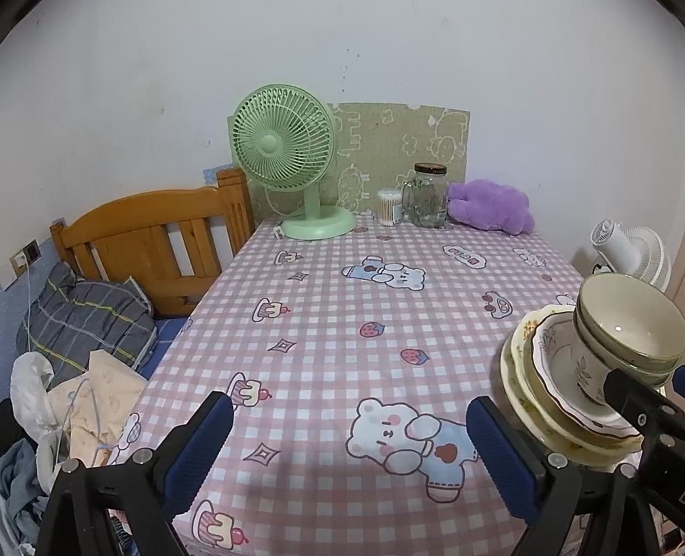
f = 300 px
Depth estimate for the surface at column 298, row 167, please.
500 millimetres
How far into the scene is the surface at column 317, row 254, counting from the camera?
548 millimetres
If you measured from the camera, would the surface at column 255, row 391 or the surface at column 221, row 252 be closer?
the surface at column 255, row 391
